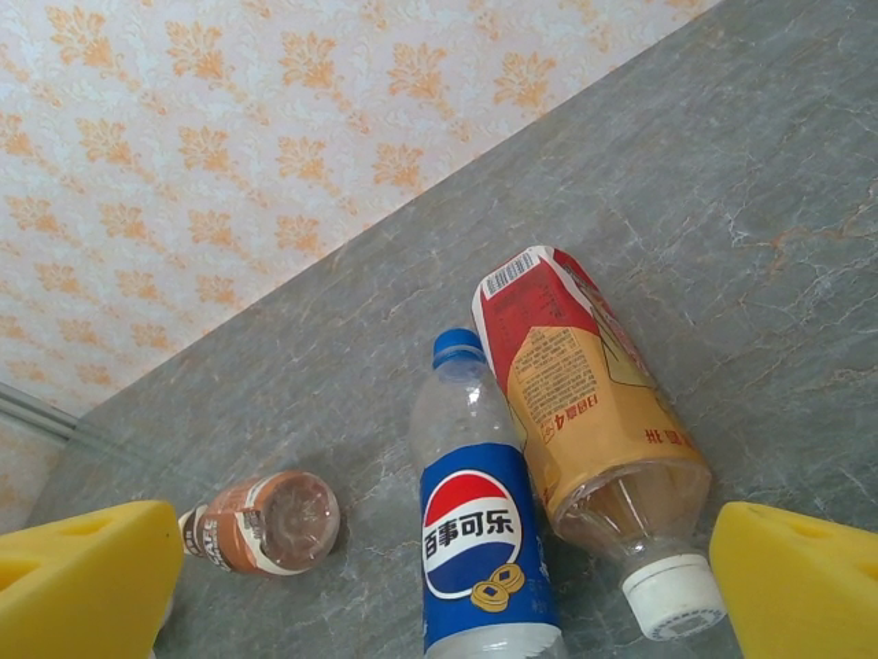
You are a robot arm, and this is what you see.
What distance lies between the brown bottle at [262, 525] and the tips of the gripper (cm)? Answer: approx. 24.0 centimetres
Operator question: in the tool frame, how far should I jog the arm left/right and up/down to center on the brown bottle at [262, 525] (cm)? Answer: left: 10.2 centimetres, down: 15.8 centimetres
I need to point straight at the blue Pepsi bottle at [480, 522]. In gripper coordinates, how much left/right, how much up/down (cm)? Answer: right: 1.4 centimetres, down: 9.6 centimetres
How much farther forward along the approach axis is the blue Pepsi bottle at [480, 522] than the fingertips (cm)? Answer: approx. 9.3 centimetres
